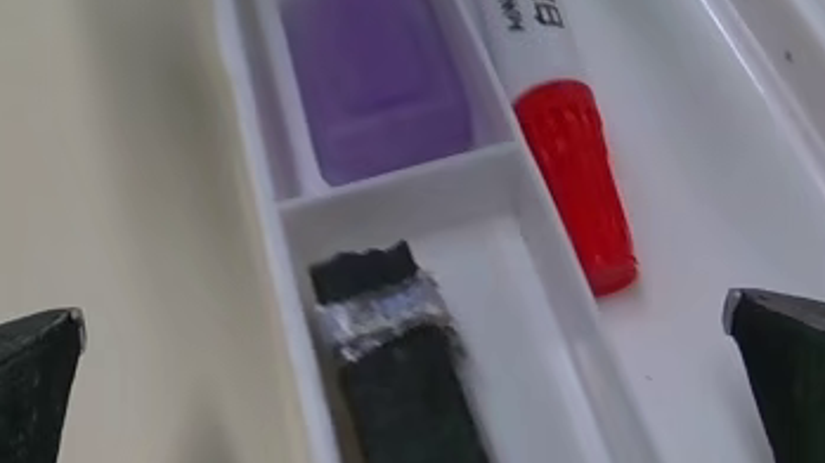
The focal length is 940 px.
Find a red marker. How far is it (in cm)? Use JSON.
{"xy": [525, 1], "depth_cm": 16.0}
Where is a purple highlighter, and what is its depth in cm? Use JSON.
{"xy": [355, 27], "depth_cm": 16.2}
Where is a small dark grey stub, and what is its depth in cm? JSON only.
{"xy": [405, 395], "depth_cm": 13.0}
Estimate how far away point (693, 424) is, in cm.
12.8
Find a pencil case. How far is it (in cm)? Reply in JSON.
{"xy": [684, 450], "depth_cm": 12.6}
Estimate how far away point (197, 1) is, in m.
0.18
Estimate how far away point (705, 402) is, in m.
0.13
